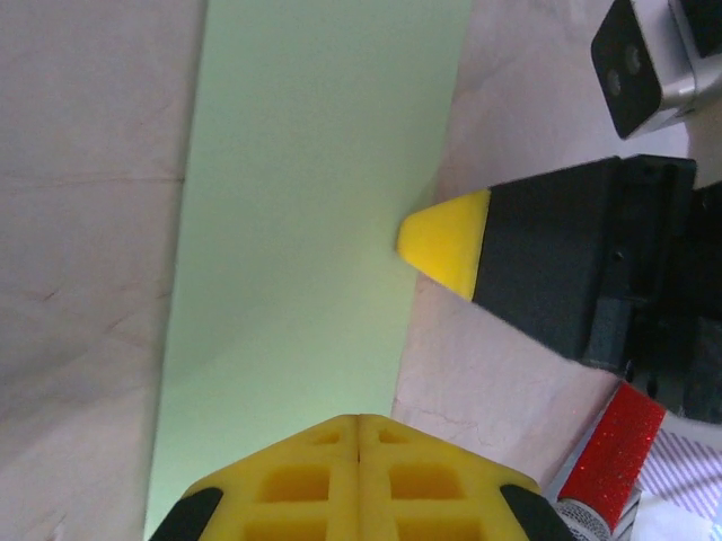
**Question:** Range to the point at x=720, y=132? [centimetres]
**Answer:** About 13.6 cm

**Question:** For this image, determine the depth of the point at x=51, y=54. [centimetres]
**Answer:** About 8.6 cm

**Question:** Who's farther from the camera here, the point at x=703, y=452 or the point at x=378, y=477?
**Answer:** The point at x=703, y=452

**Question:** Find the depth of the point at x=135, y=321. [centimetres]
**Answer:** About 10.7 cm

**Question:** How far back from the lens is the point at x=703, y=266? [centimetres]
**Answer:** About 10.6 cm

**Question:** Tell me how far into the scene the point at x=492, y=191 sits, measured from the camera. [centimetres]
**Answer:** About 13.0 cm

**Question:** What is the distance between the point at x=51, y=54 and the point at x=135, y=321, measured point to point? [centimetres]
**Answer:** About 5.9 cm

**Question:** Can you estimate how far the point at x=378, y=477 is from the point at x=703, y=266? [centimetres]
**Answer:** About 9.5 cm

